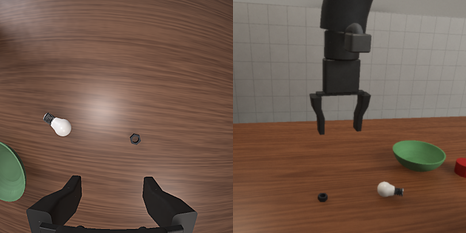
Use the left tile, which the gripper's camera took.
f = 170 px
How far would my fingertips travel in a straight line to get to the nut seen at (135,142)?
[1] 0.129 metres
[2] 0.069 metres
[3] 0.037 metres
1
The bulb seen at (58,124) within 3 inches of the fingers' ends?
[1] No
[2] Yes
1
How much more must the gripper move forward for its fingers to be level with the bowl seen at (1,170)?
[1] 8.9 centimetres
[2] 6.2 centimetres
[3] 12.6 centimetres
3
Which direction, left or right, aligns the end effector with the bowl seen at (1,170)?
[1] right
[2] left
2
